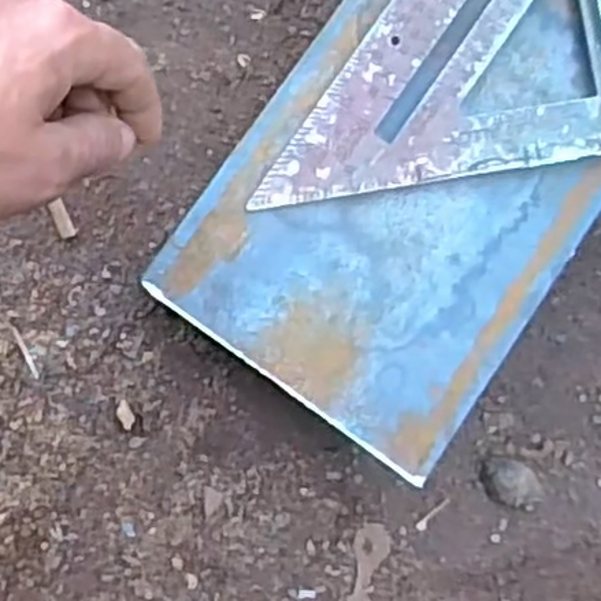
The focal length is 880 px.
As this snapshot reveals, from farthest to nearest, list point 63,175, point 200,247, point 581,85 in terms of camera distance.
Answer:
point 581,85
point 200,247
point 63,175

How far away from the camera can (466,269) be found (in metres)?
0.420

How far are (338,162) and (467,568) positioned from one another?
0.839ft

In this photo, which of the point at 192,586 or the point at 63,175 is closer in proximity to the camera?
the point at 63,175

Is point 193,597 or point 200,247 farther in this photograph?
point 193,597

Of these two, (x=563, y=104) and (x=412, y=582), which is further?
(x=412, y=582)

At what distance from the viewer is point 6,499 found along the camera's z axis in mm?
456

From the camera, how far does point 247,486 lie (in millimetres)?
487

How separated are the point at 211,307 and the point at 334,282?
0.058 meters

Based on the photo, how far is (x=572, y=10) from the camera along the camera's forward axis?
1.426 ft

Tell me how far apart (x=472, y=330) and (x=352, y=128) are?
0.360 feet

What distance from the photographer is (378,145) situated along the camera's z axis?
407mm

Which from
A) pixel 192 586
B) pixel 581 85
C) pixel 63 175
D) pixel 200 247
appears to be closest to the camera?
pixel 63 175

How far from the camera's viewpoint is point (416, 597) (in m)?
0.510

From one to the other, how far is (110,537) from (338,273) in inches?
7.70

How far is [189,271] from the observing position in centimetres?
39.2

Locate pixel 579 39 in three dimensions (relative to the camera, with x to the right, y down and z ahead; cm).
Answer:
(13.3, -12.6, 43.4)

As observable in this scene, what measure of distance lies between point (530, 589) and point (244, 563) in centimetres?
16.8

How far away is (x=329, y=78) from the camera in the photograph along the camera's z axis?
406 mm

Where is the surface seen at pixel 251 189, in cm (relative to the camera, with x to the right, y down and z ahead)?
(-2.3, -5.1, 39.8)

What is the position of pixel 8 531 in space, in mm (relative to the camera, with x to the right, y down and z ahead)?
(-154, 122, 456)

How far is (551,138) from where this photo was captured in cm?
42.1

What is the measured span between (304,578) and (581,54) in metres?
0.309
